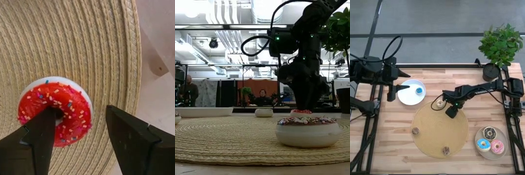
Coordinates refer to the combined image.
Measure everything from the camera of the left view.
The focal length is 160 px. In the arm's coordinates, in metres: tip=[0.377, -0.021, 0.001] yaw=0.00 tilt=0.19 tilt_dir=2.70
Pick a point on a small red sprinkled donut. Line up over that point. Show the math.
Small red sprinkled donut: pixel (55, 112)
Where the gripper would land: (84, 113)
Error right in the image ~ -0.017 m
Error up in the image ~ 0.006 m
Image right, in the arm's axes = (cos(yaw), sin(yaw)) = (cos(0.00), sin(0.00)) = (1.000, 0.000)
Image up, in the arm's axes = (-sin(yaw), cos(yaw)) = (0.000, 1.000)
Move = error right * image right + error up * image up = -0.017 * (1.000, 0.000) + 0.006 * (0.000, 1.000) = (-0.017, 0.006) m
New position = tip + move = (0.377, -0.021) + (-0.017, 0.006) = (0.360, -0.015) m
Distance to move = sqrt((-0.017)**2 + 0.006**2) = 0.018 m
Lined up before moving (within 0.02 m)? 0.018 < 0.02, so yes
